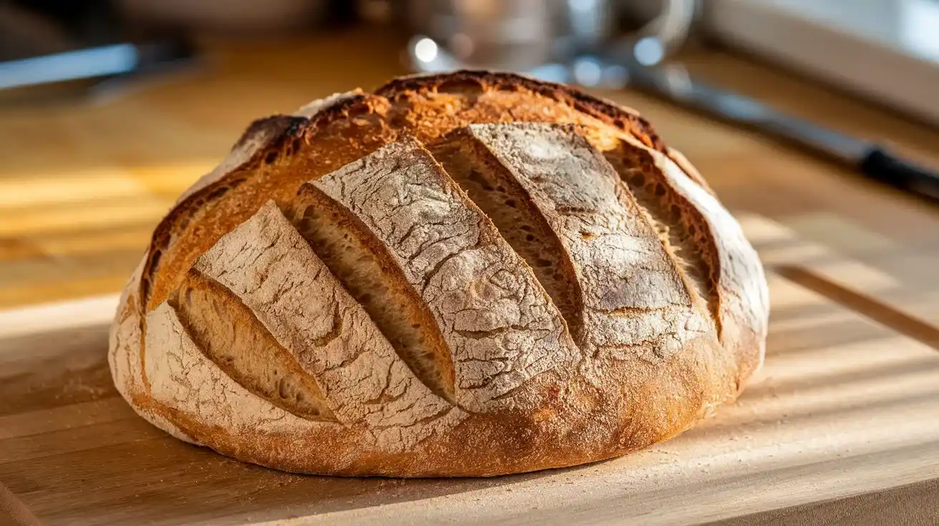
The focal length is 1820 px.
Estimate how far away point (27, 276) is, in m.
0.880
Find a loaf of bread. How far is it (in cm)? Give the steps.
Position in the image: (442, 287)
Edges: (118, 310), (761, 268)
Size in pixels = √((761 − 118)² + (310 − 268)²) = 644 px
Actual size ≈ 24.0 cm
Distance from the camera = focal length × actual size / size in pixels = 1820 × 24.0 / 644 = 67.8 cm
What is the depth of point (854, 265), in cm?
85.7
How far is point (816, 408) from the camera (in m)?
0.717
